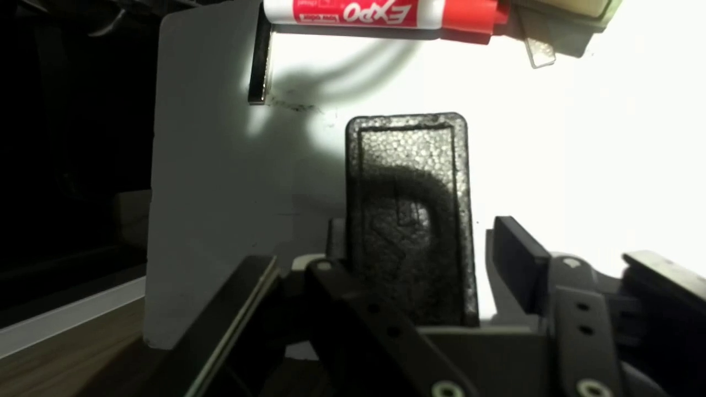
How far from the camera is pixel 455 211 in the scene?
145 millimetres

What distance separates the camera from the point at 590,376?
6.9 cm

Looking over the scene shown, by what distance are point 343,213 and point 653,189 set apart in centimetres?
13.5

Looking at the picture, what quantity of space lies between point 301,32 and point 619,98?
152 millimetres

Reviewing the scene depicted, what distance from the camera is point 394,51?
0.199 metres

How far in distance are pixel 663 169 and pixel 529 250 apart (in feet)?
0.289

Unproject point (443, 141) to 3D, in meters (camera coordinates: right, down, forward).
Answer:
(0.034, -0.022, 0.153)

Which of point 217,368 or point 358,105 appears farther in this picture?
point 358,105

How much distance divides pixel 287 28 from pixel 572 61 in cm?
13.9

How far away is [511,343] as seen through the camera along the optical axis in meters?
0.088

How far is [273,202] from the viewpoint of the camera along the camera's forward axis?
0.715ft

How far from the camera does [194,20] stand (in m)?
0.237

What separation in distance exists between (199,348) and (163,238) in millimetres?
175

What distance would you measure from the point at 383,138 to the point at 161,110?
15.6 cm

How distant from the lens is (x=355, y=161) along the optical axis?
158mm

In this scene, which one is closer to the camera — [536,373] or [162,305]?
[536,373]

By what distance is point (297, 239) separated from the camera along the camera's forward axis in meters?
0.213

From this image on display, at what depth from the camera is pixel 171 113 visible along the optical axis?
0.241m

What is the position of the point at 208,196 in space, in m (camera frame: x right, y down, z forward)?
(-0.082, -0.001, 0.230)

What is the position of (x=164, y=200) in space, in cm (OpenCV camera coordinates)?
(-11.2, 0.1, 24.0)

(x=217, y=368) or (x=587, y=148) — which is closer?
(x=217, y=368)

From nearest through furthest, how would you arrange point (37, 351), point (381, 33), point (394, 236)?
point (394, 236)
point (381, 33)
point (37, 351)

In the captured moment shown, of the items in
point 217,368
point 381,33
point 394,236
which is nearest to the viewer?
point 217,368
